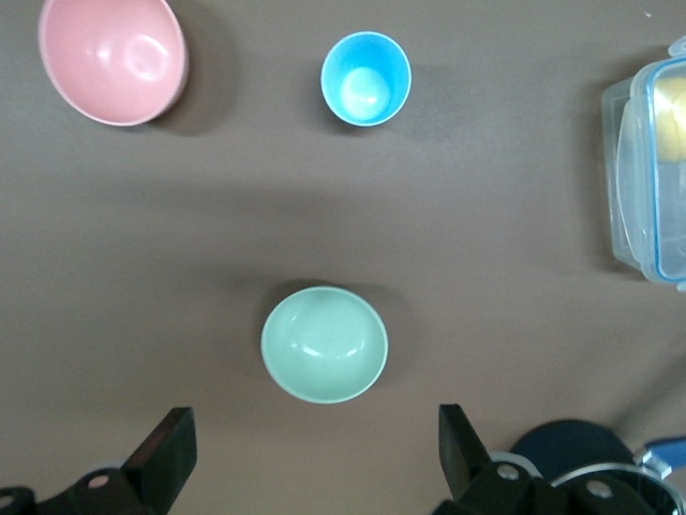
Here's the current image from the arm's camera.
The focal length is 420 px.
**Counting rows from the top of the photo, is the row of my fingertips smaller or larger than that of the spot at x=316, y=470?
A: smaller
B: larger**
A

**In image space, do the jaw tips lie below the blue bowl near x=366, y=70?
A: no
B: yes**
B

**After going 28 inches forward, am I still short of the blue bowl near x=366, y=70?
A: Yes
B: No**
B

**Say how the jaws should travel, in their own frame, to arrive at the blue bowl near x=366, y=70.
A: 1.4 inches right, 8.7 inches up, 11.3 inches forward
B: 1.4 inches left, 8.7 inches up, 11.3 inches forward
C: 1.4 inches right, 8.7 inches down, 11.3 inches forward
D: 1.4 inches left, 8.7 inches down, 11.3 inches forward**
A

